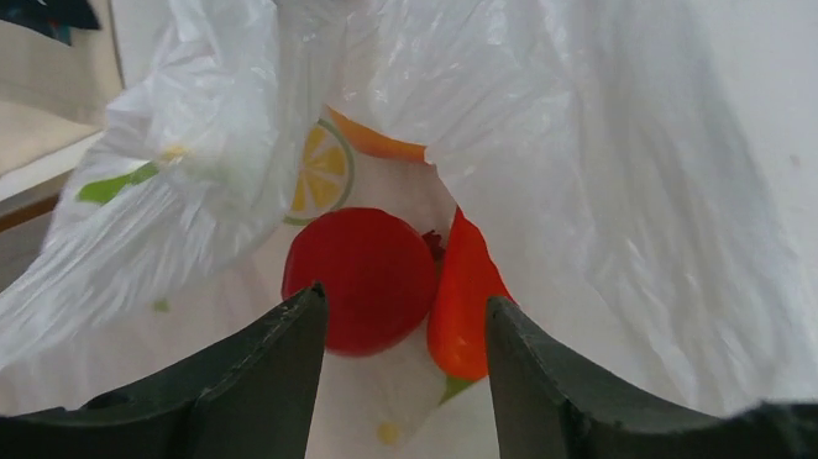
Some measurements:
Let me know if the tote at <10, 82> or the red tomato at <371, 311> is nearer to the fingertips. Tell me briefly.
Should be the red tomato.
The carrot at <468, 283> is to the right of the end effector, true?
yep
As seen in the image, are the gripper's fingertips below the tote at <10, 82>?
Yep.
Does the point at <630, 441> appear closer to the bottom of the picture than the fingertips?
Yep.
